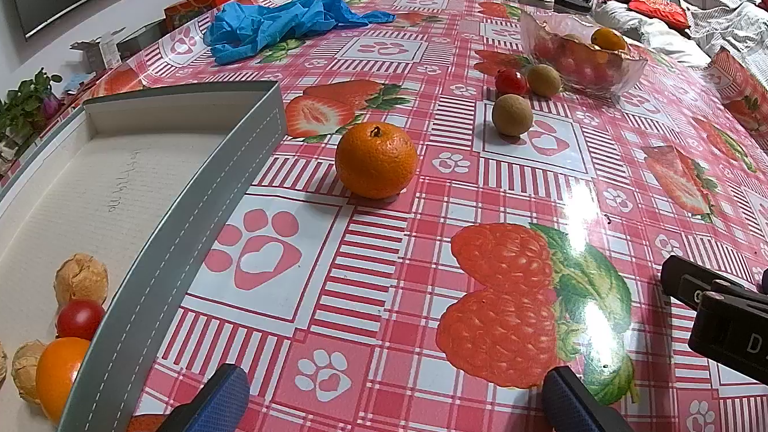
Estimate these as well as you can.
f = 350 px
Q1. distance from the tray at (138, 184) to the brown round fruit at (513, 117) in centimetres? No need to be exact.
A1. 23

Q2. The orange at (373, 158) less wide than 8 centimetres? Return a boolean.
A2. true

